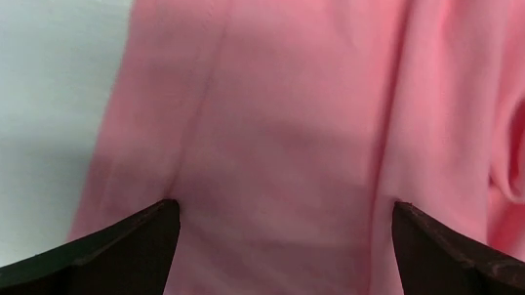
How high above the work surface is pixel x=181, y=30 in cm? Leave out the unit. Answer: 0.0
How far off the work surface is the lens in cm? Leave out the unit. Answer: 14.4
